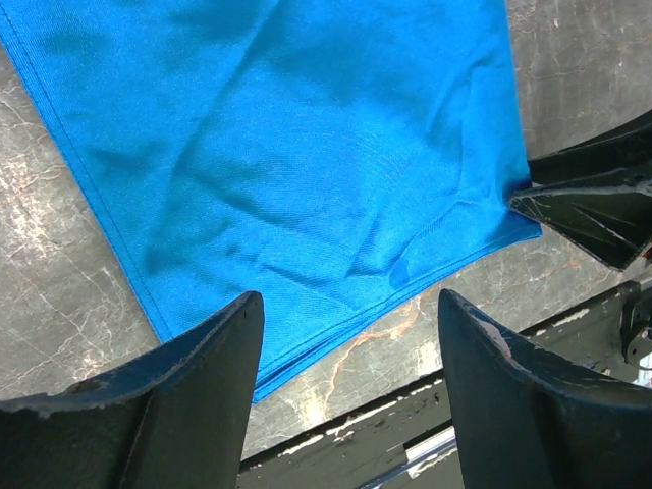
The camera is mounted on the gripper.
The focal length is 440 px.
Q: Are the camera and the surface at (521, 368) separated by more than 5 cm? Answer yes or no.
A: yes
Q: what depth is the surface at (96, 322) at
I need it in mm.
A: The surface at (96, 322) sits 212 mm from the camera.
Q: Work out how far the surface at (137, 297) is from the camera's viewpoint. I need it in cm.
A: The surface at (137, 297) sits 21.7 cm from the camera.
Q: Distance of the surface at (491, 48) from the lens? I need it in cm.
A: The surface at (491, 48) sits 26.0 cm from the camera.
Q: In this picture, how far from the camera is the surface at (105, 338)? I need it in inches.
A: Relative to the camera, the surface at (105, 338) sits at a depth of 8.5 in.
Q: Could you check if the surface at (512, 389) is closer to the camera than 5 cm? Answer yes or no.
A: no
